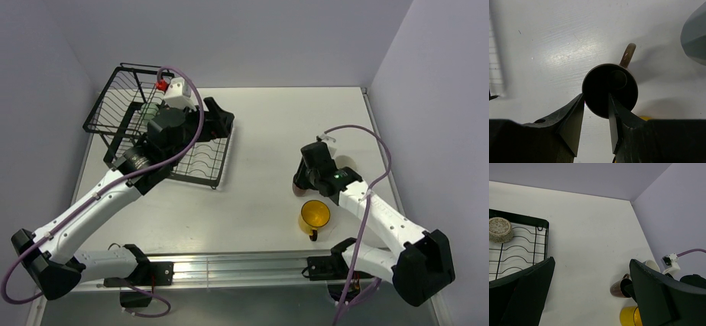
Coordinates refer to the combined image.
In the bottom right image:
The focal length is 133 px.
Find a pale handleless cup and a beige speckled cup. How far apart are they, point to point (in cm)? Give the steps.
Pale handleless cup: pixel (652, 264), depth: about 56.3 cm
Beige speckled cup: pixel (499, 230), depth: about 37.3 cm
Difference across the image: about 53.1 cm
Depth difference = 56.3 - 37.3 = 19.0 cm
Total distance = sqrt(difference across the image^2 + depth difference^2) = sqrt(53.1^2 + 19.0^2) = 56.4 cm
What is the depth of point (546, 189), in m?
0.586
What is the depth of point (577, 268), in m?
0.507
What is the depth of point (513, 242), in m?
0.420
